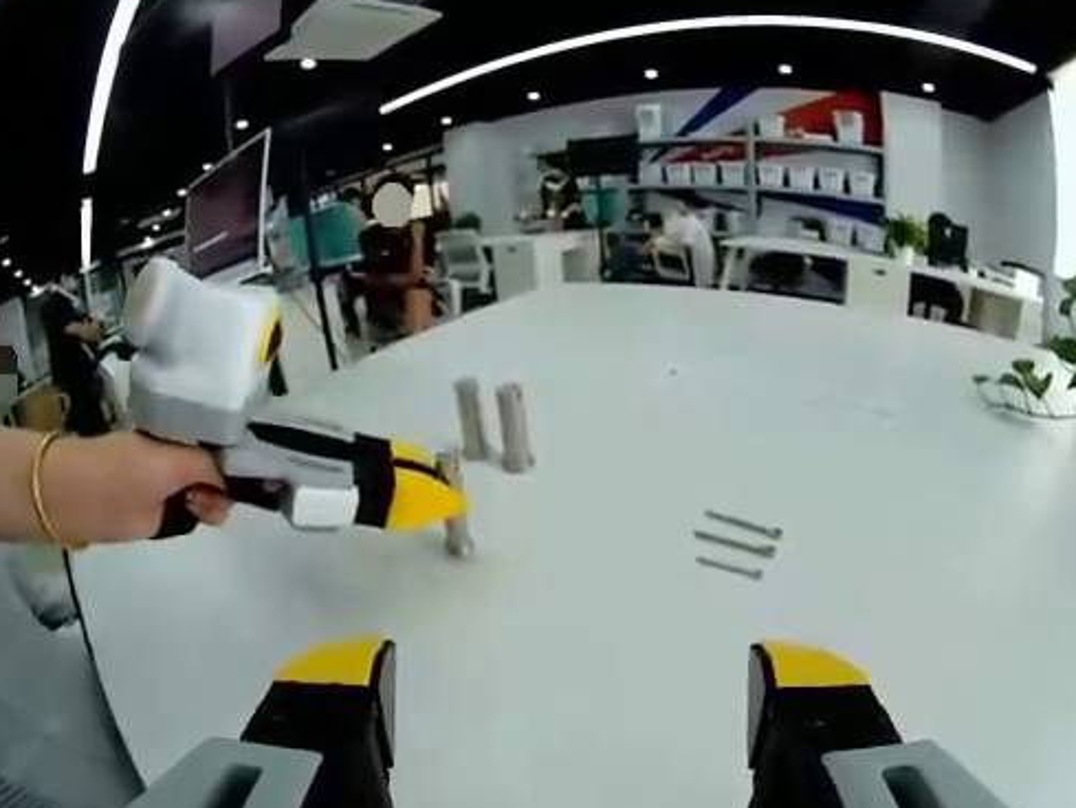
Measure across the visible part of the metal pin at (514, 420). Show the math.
Real span ≈ 6.7 cm
Edges: (512, 383), (518, 471)
Apparent span = √((518 - 512)² + (471 - 383)²) = 88 px
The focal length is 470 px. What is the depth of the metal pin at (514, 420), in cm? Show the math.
Distance = focal length · real span / apparent span = 470 · 6.7 / 88 = 35.8 cm
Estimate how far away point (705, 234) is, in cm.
387.8
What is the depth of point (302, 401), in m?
0.547
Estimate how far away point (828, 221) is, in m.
3.920
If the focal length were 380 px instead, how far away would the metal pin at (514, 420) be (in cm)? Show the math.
Distance = focal length · real span / apparent span = 380 · 6.7 / 88 = 28.9 cm
